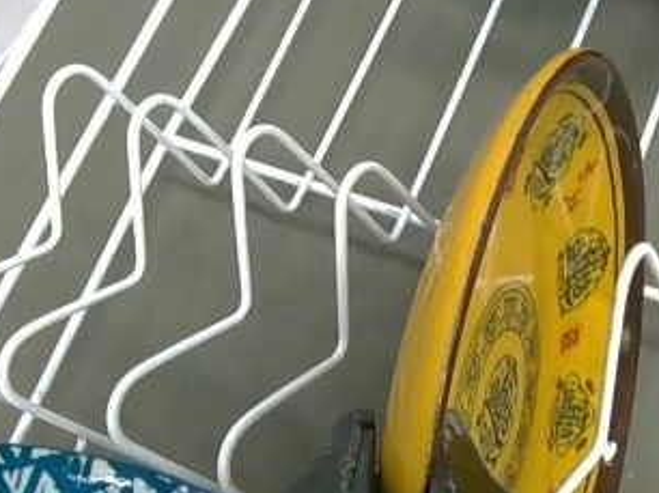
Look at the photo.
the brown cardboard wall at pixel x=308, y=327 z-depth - no brown cardboard wall visible
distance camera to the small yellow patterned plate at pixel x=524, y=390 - 0.186 m
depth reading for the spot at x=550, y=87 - 0.147 m
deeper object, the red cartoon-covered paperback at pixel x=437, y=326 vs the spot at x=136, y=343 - can't see any red cartoon-covered paperback
